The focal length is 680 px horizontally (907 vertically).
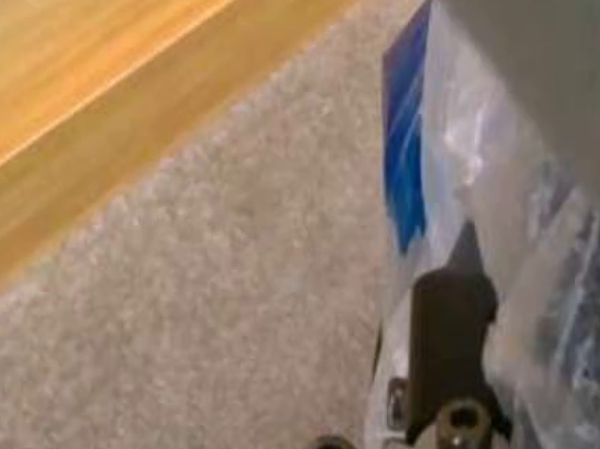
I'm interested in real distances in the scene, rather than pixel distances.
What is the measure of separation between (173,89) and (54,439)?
19.2 centimetres

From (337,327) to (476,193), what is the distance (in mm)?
391

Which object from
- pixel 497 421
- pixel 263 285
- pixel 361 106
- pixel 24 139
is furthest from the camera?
pixel 361 106

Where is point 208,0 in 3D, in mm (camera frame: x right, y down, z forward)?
(-61, -117, 499)

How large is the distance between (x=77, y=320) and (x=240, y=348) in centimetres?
10.7

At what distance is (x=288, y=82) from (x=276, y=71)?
13mm

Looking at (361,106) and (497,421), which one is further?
(361,106)

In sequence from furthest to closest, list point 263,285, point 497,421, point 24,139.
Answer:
1. point 263,285
2. point 24,139
3. point 497,421

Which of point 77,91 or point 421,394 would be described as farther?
point 77,91

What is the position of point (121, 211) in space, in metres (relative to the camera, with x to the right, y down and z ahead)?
(-0.125, -0.006, 0.529)

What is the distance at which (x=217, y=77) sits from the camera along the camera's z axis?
544 millimetres

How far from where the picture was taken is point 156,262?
0.52 m

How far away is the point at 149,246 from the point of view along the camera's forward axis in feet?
1.71

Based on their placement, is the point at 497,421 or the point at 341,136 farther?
the point at 341,136

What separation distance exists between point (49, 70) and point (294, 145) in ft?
0.61

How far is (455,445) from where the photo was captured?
9.5 cm

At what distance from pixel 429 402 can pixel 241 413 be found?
0.38 meters

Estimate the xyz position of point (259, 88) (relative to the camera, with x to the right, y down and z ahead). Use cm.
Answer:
(-3.1, -8.5, 59.1)

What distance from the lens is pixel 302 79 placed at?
0.60 m

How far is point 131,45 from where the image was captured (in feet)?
1.56

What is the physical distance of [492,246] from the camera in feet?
0.38

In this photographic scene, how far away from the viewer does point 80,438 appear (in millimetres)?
459

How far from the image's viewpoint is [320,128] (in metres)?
0.58
